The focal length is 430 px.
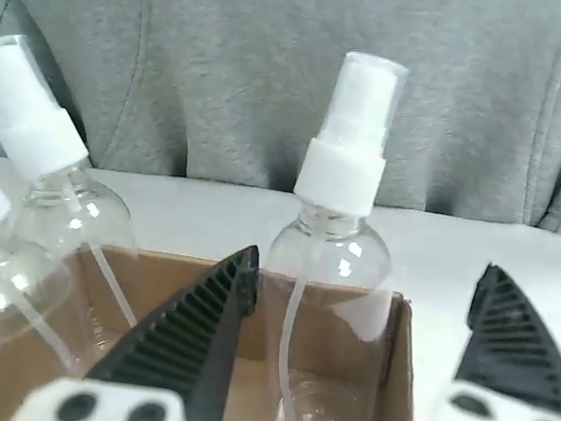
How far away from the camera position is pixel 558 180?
293 millimetres

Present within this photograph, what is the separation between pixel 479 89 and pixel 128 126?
274 mm

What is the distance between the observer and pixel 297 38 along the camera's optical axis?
0.281 metres

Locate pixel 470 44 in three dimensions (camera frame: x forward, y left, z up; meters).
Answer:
(0.245, -0.109, 0.095)

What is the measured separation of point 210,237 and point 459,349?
0.601ft

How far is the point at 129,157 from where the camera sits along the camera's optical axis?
0.394m

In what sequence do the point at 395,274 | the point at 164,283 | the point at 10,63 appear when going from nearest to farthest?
the point at 10,63 → the point at 164,283 → the point at 395,274

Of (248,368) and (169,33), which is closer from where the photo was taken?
(248,368)

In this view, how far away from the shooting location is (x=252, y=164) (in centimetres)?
36.5

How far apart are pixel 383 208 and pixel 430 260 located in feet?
0.244

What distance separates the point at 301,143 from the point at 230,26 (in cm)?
10.0

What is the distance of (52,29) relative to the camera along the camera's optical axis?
341 mm

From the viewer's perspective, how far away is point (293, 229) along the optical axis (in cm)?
13.4

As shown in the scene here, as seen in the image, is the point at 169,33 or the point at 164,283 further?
the point at 169,33

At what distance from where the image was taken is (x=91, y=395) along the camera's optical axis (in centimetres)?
7.6

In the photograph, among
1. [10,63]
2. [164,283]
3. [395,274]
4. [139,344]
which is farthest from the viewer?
[395,274]

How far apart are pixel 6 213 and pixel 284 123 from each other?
236 millimetres

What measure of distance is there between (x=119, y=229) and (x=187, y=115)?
7.39 inches

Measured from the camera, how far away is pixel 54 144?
0.147 m

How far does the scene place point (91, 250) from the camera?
0.169 meters

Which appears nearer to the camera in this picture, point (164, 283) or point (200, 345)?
point (200, 345)

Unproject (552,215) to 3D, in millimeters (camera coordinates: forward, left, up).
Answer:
(309, -197, -3)

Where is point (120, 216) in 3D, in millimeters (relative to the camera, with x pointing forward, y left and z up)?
(178, 65, -2)
